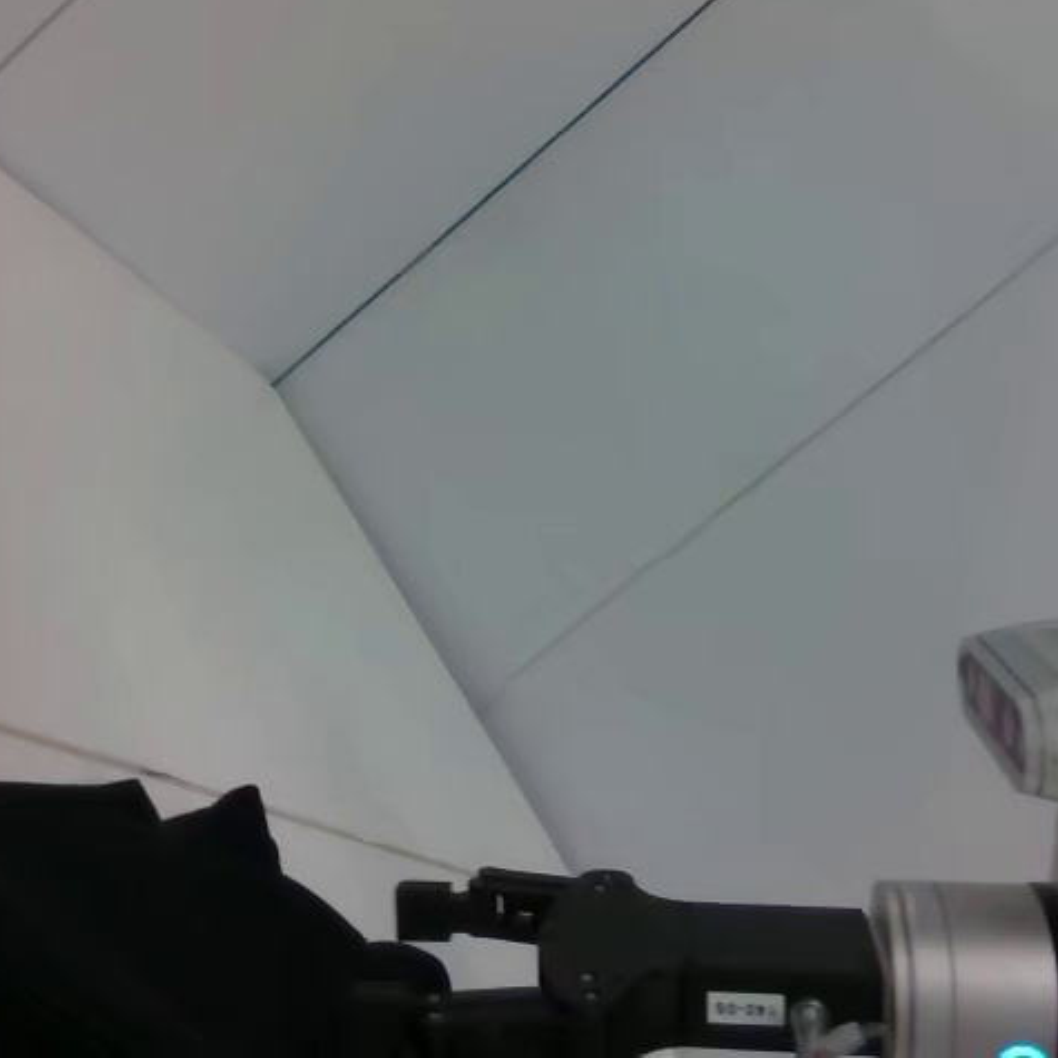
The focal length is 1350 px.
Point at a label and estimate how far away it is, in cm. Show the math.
Position in the image: (731, 1007)
Opposite edges: (707, 1008), (785, 1008)
Size in pixels = 785 - 707 = 78 px
Real size ≈ 2.4 cm
Depth = focal length × real size / size in pixels = 1350 × 2.4 / 78 = 41.5 cm
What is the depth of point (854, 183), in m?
1.041
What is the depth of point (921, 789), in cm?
89.6
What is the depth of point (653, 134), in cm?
113.0
